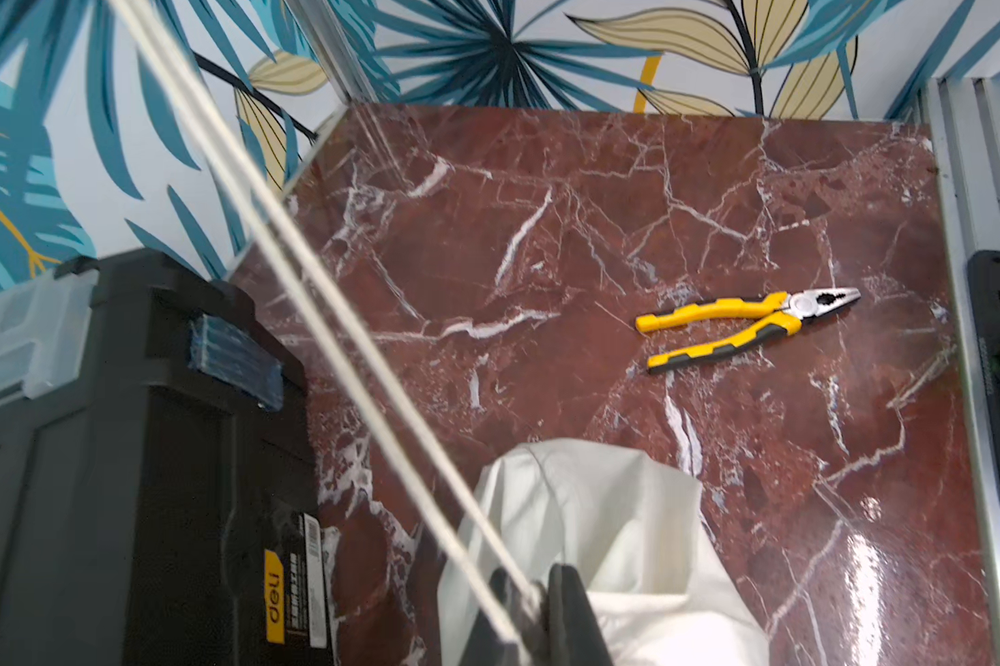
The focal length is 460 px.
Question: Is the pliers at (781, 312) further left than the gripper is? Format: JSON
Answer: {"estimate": false}

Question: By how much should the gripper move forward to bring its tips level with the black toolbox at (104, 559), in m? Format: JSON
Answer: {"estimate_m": 0.08}

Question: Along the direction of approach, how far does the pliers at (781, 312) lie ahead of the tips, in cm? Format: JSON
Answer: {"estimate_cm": 27}

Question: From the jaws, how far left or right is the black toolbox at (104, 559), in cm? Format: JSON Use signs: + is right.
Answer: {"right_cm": -19}

